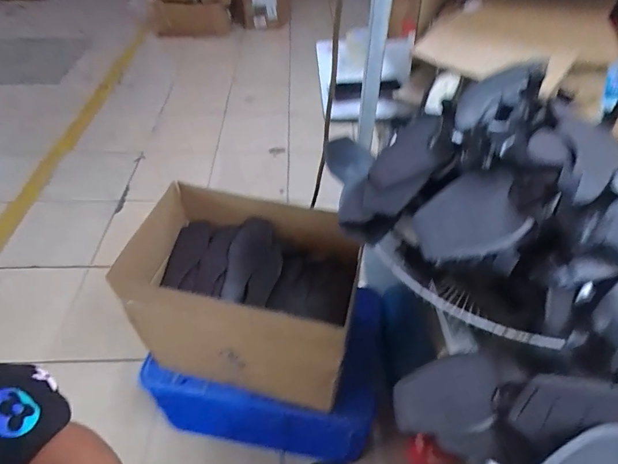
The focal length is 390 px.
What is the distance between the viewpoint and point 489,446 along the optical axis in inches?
15.83

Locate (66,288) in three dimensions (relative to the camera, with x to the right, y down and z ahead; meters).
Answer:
(-0.966, 0.224, 1.540)

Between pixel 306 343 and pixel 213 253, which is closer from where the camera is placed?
pixel 306 343

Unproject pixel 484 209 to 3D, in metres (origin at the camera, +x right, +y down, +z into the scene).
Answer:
(0.191, -0.025, 0.421)

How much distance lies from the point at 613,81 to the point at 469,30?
30.2cm

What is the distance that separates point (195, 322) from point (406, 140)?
1.668 feet

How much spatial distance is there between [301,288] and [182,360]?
0.319 metres

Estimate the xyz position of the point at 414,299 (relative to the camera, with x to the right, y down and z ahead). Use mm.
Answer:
(292, 187, 1074)

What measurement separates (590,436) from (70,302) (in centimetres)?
171.8

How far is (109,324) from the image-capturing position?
1588 mm

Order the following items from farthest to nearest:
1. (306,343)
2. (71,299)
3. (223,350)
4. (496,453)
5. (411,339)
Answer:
(71,299) > (411,339) > (223,350) > (306,343) > (496,453)

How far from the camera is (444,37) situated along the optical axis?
33.10 inches

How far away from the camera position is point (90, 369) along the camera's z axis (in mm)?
1244

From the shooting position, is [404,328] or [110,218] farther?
[110,218]

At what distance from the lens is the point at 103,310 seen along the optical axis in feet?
5.150

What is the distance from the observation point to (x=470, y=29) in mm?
860

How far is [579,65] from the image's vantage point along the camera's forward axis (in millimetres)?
690

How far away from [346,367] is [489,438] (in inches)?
27.65

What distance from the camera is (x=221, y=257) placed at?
0.861 meters

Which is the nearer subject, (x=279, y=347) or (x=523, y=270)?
(x=523, y=270)

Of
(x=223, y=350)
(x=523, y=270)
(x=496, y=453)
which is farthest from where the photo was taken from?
(x=223, y=350)

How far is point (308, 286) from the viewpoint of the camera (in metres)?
0.881

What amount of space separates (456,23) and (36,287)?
5.541 feet
